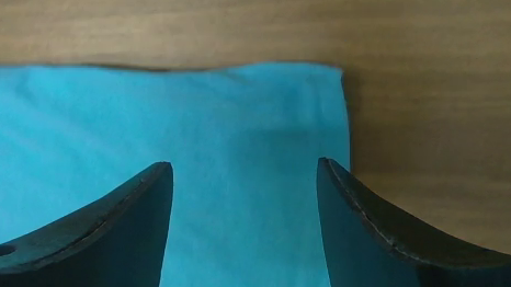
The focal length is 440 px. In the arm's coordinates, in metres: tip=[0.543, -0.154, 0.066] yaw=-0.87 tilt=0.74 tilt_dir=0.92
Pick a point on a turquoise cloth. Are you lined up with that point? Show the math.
Turquoise cloth: pixel (13, 147)
Going straight down, the gripper lands at: (260, 150)
Error right in the picture ≈ -0.120 m
Error up in the picture ≈ -0.003 m
Picture right, in the arm's axes = (cos(yaw), sin(yaw)) = (cos(-0.87), sin(-0.87)) = (0.645, -0.764)
Picture up, in the arm's axes = (-sin(yaw), cos(yaw)) = (0.764, 0.645)
Move = error right * picture right + error up * picture up = -0.120 * (0.645, -0.764) + (-0.003) * (0.764, 0.645) = (-0.080, 0.090) m
Goal = tip + move = (0.543, -0.154) + (-0.080, 0.090) = (0.463, -0.064) m
Distance to move = sqrt((-0.080)^2 + 0.090^2) = 0.120 m
Lined up (within 0.02 m)? 0.120 >= 0.02, so no
